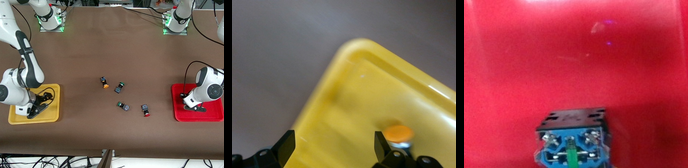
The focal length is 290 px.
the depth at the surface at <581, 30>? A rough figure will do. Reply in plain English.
The distance between the lens and the surface at <581, 30> is 152 millimetres.
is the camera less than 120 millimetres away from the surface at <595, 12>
no
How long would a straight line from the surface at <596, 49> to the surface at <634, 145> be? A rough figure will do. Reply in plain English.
The Euclidean distance from the surface at <596, 49> to the surface at <634, 145> measures 59 millimetres.
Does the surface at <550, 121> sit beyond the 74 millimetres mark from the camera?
yes
